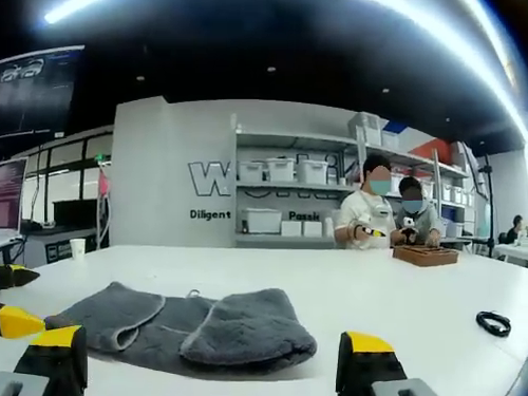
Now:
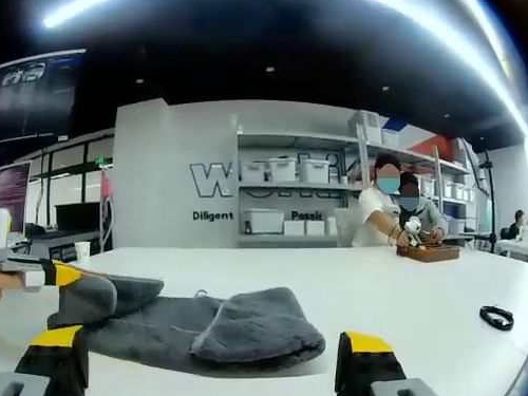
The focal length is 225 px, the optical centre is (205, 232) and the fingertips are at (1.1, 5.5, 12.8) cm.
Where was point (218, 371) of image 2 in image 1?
[207, 373]
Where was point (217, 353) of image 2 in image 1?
[205, 355]
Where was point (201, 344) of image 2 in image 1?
[190, 346]
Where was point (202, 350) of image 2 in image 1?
[190, 351]
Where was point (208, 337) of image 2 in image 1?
[198, 338]
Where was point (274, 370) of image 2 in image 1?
[264, 373]
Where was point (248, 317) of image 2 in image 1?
[239, 318]
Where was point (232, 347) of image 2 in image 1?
[222, 350]
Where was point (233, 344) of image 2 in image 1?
[223, 347]
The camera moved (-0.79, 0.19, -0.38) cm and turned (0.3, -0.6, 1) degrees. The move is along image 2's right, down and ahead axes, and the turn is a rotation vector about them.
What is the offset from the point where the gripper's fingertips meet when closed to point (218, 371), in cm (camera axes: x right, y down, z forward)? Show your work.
Match in image 1: (207, 373)
Lens distortion: too large to triangulate
Depth: about 23.5 cm
Right of the camera: about 1.5 cm
Down from the camera: about 16.9 cm
Offset = (right, down, depth) - fingertips = (1.5, 16.9, 23.5) - (1.1, 5.5, 12.8) = (0.4, 11.4, 10.7) cm
Would closing now pinch that exact spot? no
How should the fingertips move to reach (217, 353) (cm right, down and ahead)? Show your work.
Match in image 1: (205, 355)
Lens distortion: too large to triangulate
Depth: about 23.7 cm
Right of the camera: about 1.3 cm
Down from the camera: about 14.2 cm
Offset = (right, down, depth) - fingertips = (1.3, 14.2, 23.7) - (1.1, 5.5, 12.8) = (0.2, 8.7, 10.9) cm
Would closing now pinch that exact spot? no
